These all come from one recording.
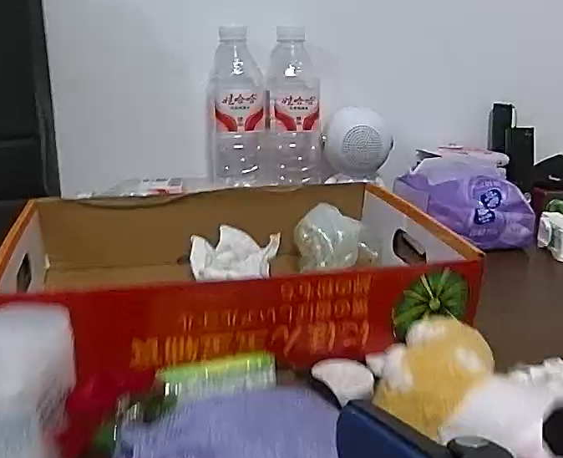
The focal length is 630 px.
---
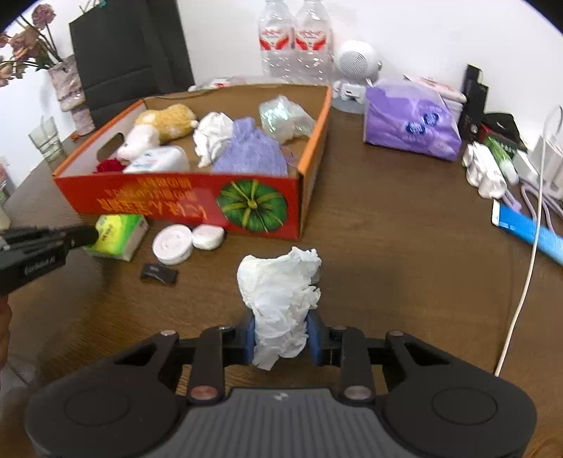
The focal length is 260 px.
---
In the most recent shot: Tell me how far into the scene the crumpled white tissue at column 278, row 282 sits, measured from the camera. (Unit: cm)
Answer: about 13.3 cm
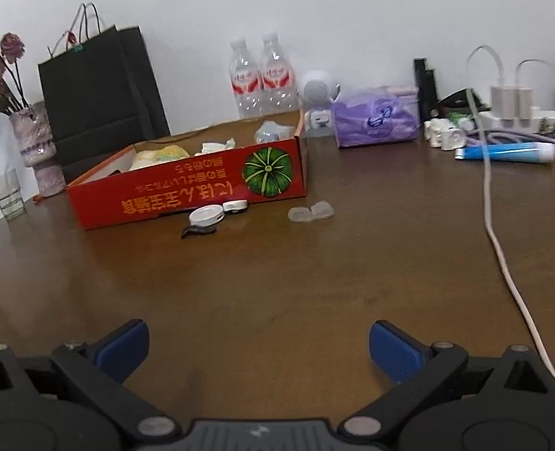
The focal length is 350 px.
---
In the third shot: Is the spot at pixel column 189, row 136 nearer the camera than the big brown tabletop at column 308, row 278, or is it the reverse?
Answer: the big brown tabletop at column 308, row 278
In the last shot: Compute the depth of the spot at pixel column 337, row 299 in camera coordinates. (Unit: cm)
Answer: about 23.7 cm
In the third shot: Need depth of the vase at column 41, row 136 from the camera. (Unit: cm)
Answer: about 68.3 cm
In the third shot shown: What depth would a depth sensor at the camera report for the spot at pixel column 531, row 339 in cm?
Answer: about 16.2 cm
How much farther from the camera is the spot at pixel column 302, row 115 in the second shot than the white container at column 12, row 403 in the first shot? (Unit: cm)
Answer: 4.8 cm
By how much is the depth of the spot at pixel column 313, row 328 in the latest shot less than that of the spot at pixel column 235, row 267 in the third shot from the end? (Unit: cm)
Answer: 30.3 cm
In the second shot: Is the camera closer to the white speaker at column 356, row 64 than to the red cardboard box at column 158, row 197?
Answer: no
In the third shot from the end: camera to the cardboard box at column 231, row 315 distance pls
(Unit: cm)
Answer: about 37.3 cm
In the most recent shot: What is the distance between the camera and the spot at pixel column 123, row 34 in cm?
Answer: about 59.0 cm
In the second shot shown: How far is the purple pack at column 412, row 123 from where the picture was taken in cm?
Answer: about 27.4 cm
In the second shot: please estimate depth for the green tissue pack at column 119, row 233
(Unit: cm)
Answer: about 22.5 cm
